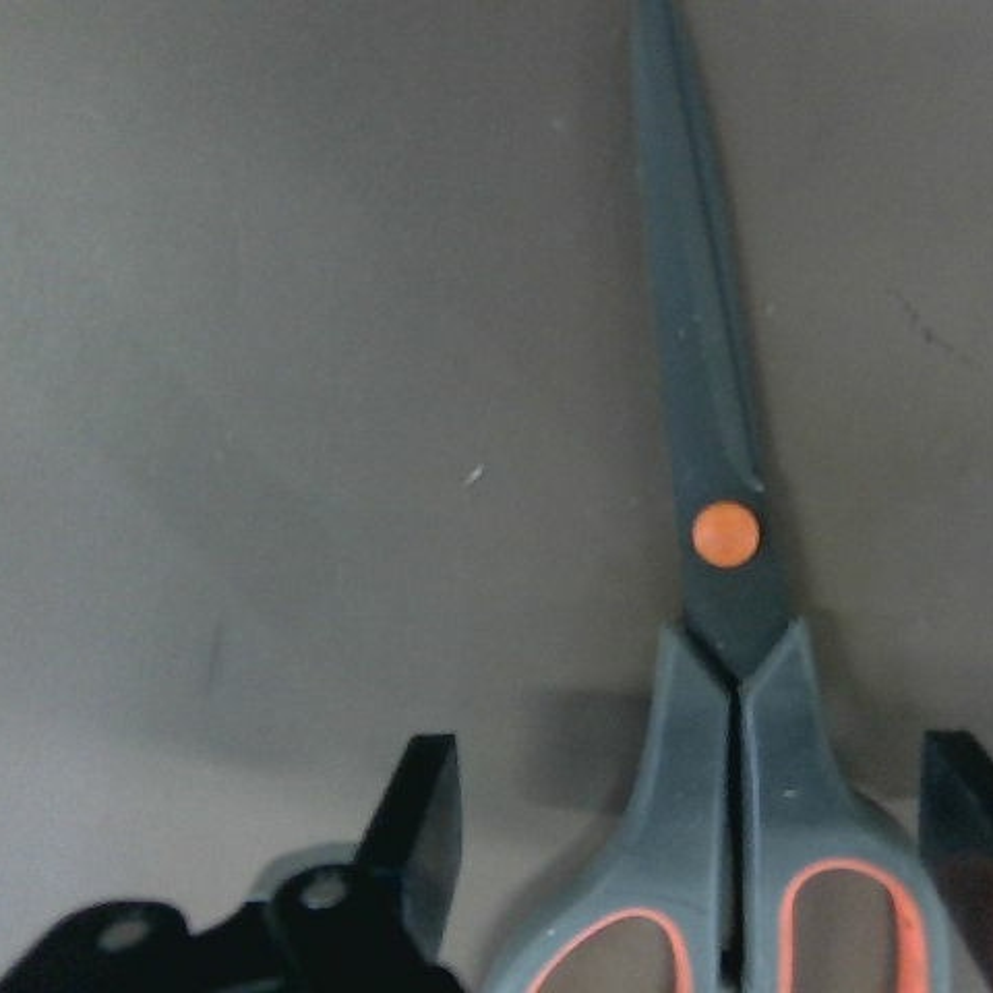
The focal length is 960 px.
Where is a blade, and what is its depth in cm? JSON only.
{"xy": [737, 611], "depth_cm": 15.3}
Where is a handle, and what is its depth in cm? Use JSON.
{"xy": [654, 874], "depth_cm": 15.6}
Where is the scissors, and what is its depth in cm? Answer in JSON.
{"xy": [741, 811], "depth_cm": 15.9}
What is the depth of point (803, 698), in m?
0.151
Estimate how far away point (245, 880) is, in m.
0.171
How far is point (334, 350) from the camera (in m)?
0.155
